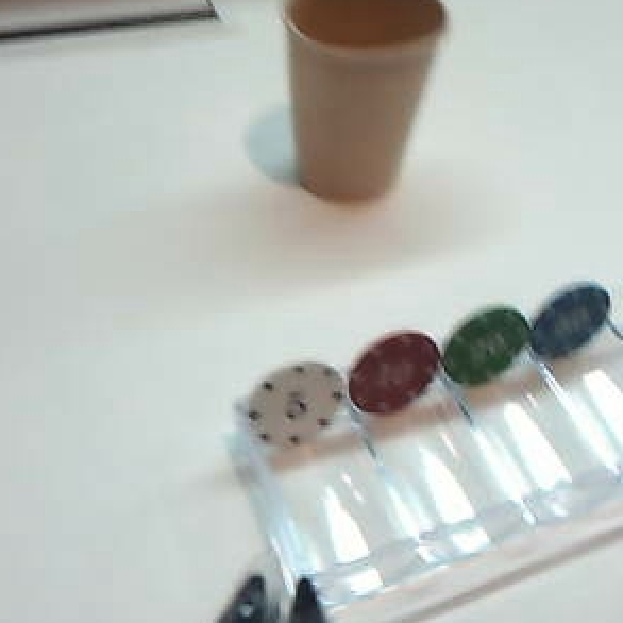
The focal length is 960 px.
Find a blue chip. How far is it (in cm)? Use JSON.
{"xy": [568, 320], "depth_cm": 39.1}
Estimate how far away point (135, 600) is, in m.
0.31
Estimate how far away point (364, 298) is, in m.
0.42
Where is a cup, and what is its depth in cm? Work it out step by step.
Location: (362, 86)
Edges: (290, 65), (420, 107)
Apparent span = √((420 - 290)² + (107 - 65)²) = 137 px
Real span ≈ 6.1 cm
Distance from the camera = focal length · real span / apparent span = 960 · 6.1 / 137 = 42.7 cm
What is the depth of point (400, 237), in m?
0.45
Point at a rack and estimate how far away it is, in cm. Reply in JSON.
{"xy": [522, 451], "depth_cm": 36.7}
